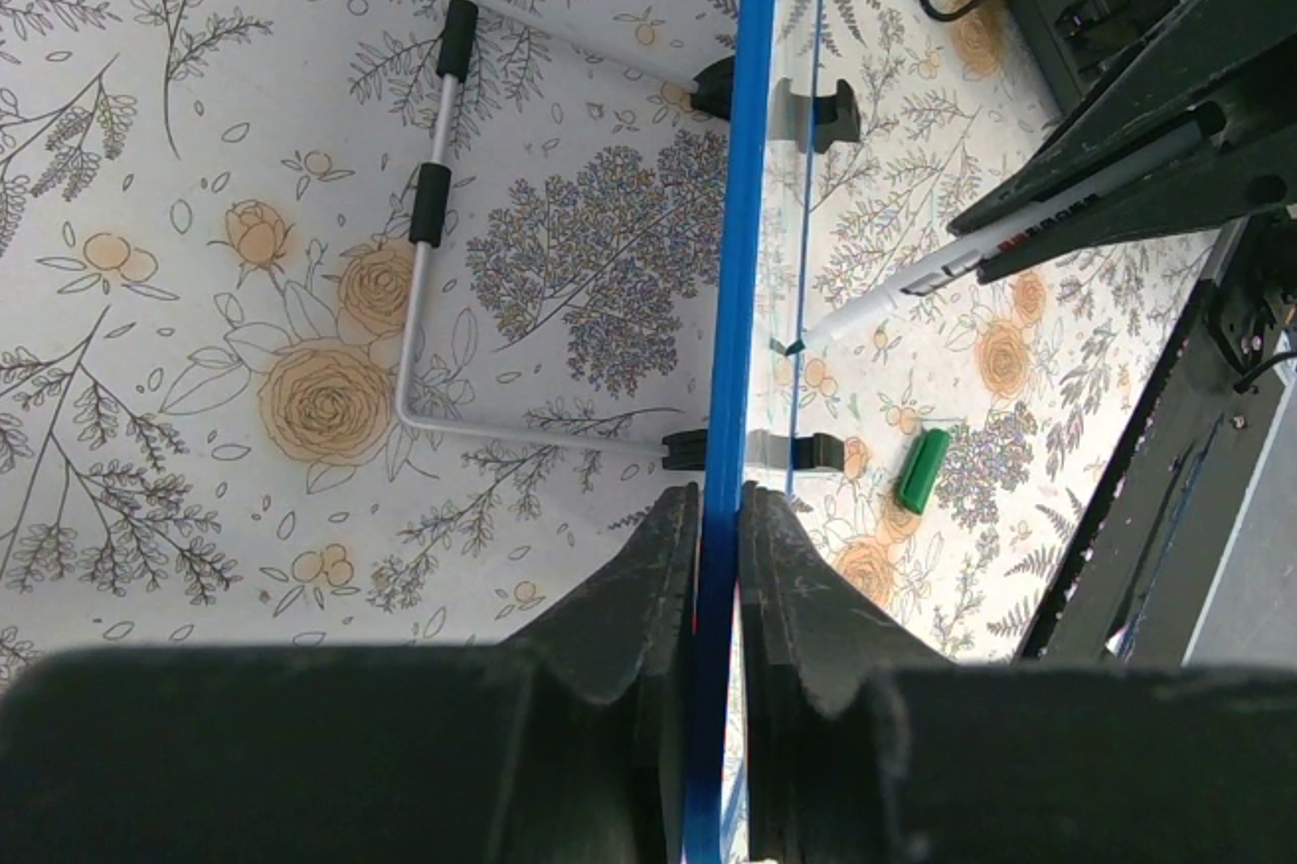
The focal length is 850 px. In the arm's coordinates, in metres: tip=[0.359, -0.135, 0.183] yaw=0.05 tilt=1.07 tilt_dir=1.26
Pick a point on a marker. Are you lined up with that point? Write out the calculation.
Marker: at (948, 263)
Going straight down, the gripper lands at: (464, 491)
Gap right in the picture ~ 0.098 m
Gap up in the picture ~ 0.065 m
Picture right, in the arm's axes = (cos(yaw), sin(yaw)) = (cos(0.05), sin(0.05)) = (0.999, 0.050)
Picture up, in the arm's axes = (-sin(yaw), cos(yaw)) = (-0.050, 0.999)
Move = gap right * picture right + gap up * picture up = 0.098 * (0.999, 0.050) + 0.065 * (-0.050, 0.999) = (0.095, 0.070) m
Target = tip + move = (0.359, -0.135) + (0.095, 0.070) = (0.454, -0.065) m
Length of the move = sqrt(0.095**2 + 0.070**2) = 0.118 m
Lined up (within 0.02 m)? 0.118 >= 0.02, so no
